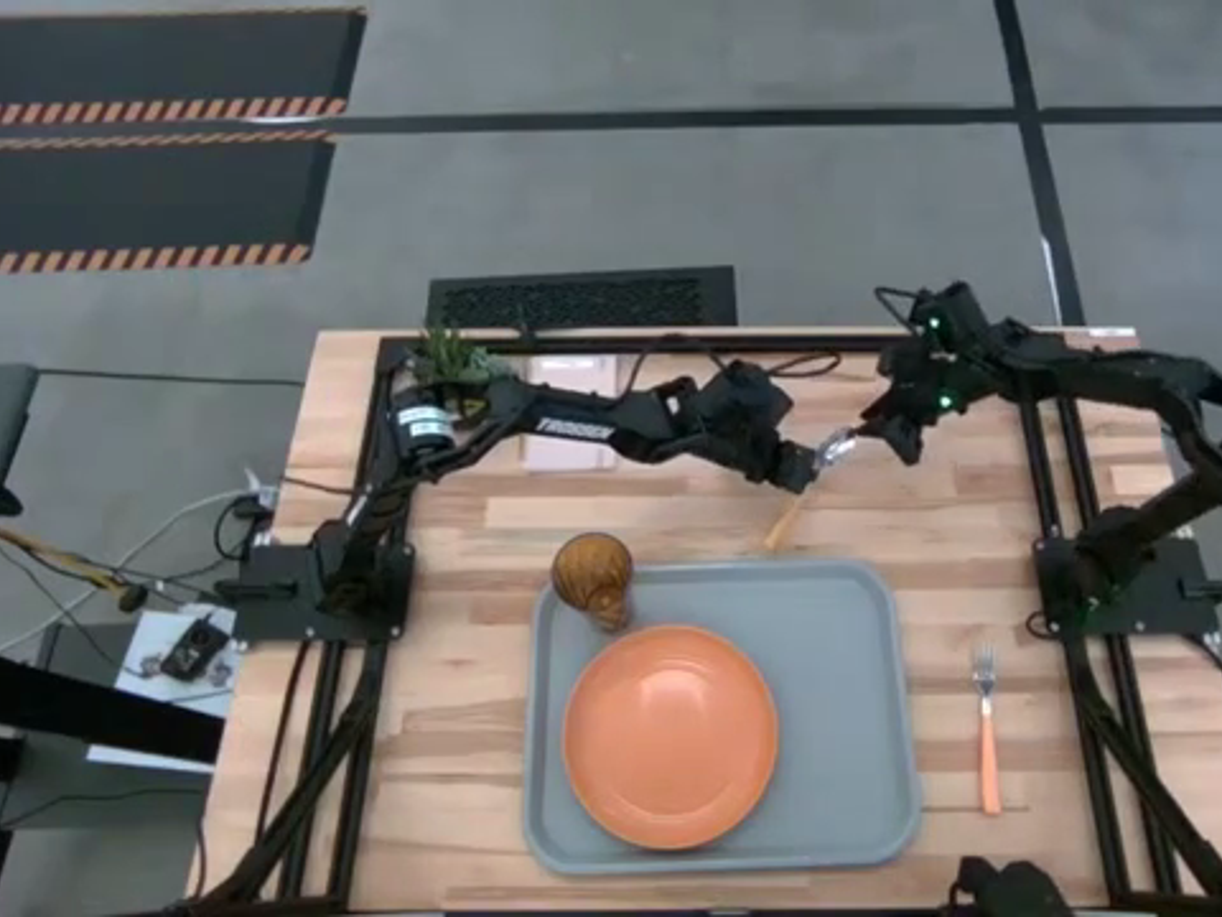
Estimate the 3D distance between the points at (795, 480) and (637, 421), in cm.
19.5
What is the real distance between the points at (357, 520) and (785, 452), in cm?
47.3
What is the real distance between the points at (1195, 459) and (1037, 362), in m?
0.19
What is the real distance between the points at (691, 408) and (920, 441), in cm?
28.0
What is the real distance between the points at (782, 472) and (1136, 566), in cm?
43.0
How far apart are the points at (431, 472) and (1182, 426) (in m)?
0.67
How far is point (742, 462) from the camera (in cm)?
97.0
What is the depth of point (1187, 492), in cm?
76.1
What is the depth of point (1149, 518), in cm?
82.6
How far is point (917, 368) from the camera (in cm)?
96.5
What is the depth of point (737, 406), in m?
0.89
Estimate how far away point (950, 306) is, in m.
0.91
